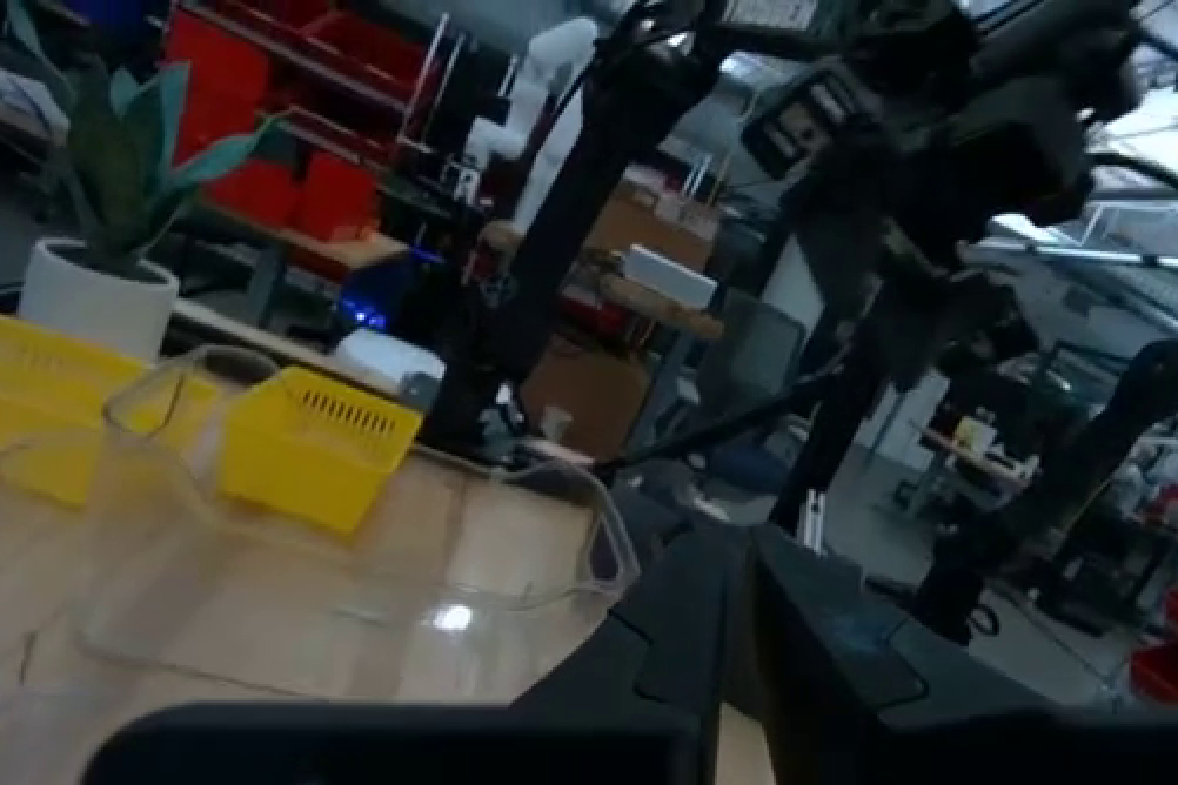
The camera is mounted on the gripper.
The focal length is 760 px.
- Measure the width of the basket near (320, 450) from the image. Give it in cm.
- 11.1 cm
